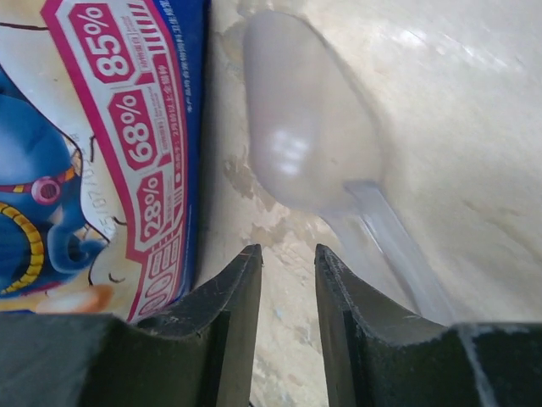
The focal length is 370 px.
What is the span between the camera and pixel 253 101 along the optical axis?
9.11 inches

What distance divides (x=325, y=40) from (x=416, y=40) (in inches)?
1.95

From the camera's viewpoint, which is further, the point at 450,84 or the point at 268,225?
the point at 268,225

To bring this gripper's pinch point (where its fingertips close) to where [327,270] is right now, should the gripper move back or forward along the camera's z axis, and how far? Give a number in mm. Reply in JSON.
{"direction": "back", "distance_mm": 37}

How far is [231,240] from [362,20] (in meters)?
0.177

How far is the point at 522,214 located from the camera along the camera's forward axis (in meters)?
0.128

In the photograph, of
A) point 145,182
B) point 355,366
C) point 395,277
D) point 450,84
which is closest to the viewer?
point 355,366

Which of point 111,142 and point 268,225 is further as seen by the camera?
point 268,225

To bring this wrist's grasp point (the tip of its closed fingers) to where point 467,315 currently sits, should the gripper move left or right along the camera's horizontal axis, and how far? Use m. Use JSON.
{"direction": "right", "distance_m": 0.078}

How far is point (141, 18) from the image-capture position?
207 millimetres

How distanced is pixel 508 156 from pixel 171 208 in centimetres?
19.0

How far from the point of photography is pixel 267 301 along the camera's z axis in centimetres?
26.2

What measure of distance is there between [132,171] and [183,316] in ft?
0.475

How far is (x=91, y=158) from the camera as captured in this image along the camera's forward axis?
7.35 inches

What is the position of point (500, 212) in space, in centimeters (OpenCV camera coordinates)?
(8.7, 0.3, 13.3)

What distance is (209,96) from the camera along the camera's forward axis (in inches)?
10.56

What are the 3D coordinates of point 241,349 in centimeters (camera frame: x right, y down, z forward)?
(-0.8, 4.1, 10.3)

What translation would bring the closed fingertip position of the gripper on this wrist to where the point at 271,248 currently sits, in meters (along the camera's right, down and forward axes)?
(-0.005, 0.002, 0.099)

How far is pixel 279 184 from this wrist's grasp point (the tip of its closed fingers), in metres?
0.089

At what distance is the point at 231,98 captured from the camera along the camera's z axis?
249mm

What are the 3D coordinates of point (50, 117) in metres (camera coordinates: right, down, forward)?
(-0.103, -0.040, 0.176)

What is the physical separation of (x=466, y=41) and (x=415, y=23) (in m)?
0.023

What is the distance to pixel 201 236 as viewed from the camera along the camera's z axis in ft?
1.032

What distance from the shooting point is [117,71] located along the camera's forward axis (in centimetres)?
19.5

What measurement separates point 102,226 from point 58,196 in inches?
1.00

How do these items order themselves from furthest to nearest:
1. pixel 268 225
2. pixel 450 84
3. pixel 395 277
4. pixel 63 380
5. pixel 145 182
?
pixel 268 225 > pixel 145 182 > pixel 395 277 > pixel 450 84 > pixel 63 380
